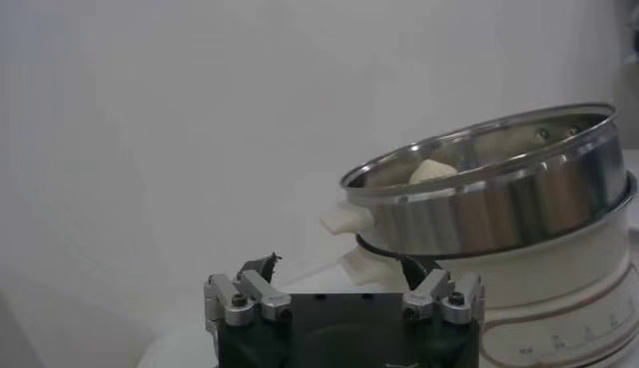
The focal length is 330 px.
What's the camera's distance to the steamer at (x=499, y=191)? Approximately 259 millimeters
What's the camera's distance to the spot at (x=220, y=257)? Approximately 670 millimeters
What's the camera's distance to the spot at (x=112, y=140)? Approximately 598 millimeters
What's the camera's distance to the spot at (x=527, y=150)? Approximately 449 millimeters
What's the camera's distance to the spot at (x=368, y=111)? Approximately 689 millimeters
